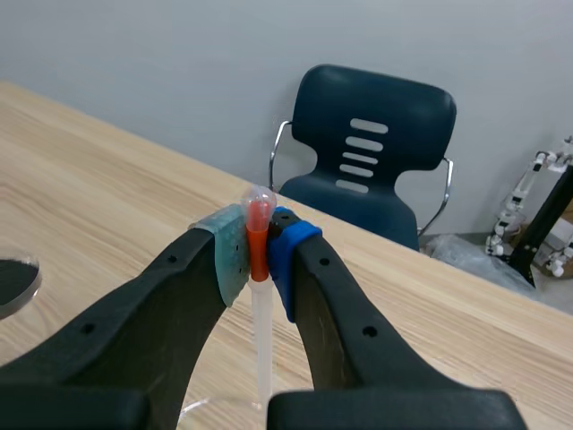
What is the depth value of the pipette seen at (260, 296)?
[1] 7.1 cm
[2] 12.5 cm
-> [2]
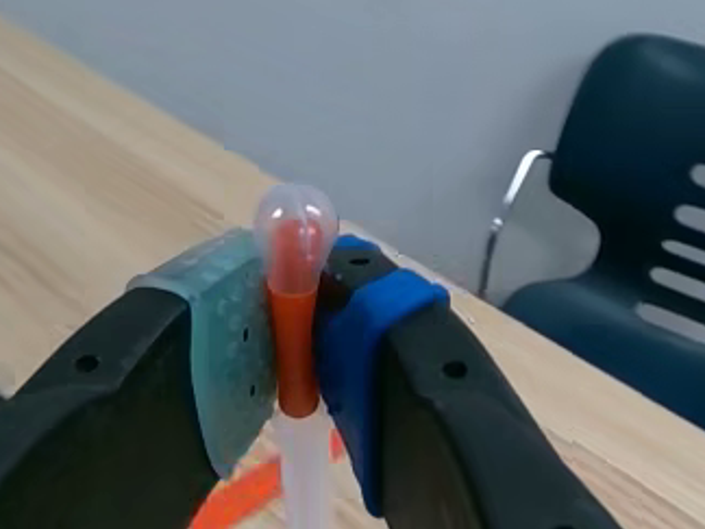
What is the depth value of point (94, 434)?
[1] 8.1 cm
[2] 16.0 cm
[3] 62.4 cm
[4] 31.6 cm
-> [1]
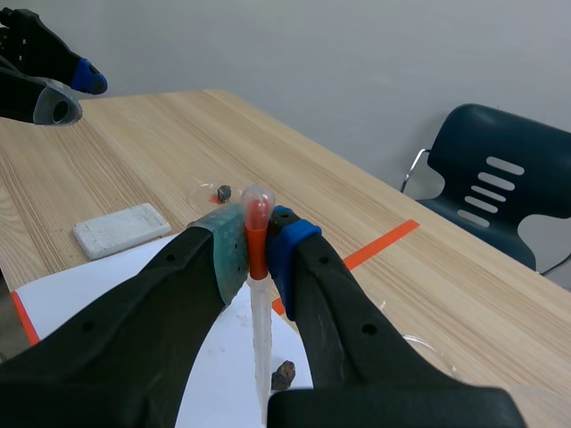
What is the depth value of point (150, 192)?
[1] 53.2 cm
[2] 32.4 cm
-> [1]
